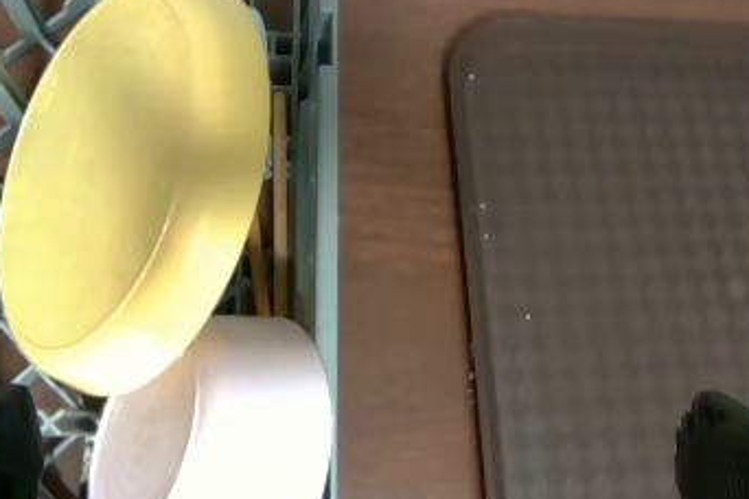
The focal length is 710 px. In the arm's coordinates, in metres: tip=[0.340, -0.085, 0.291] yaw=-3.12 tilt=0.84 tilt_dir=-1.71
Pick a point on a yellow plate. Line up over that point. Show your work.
Yellow plate: at (134, 173)
Spot straight below the gripper: (273, 437)
Error right in the image ~ -0.058 m
Error up in the image ~ 0.092 m
Image right, in the arm's axes = (cos(yaw), sin(yaw)) = (cos(-3.12), sin(-3.12)) = (-1.000, -0.022)
Image up, in the arm's axes = (-sin(yaw), cos(yaw)) = (0.022, -1.000)
Move = error right * image right + error up * image up = -0.058 * (-1.000, -0.022) + 0.092 * (0.022, -1.000) = (0.060, -0.091) m
Target = tip + move = (0.340, -0.085) + (0.060, -0.091) = (0.400, -0.176) m
Distance to move = sqrt(0.060**2 + (-0.091)**2) = 0.109 m
Lined up already (within 0.02 m)? 0.109 >= 0.02, so no
